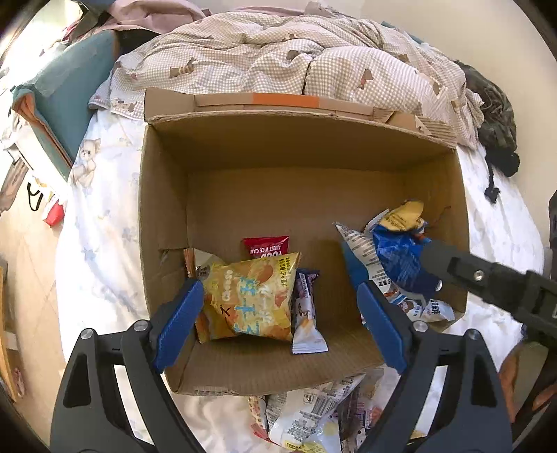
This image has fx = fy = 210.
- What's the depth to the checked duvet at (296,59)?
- 34.1 centimeters
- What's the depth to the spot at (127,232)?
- 22.9 centimeters
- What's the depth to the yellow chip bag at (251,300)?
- 15.8 centimeters
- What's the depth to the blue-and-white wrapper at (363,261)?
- 18.9 centimeters
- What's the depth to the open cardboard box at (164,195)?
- 13.8 centimeters
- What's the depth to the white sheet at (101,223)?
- 22.5 centimeters
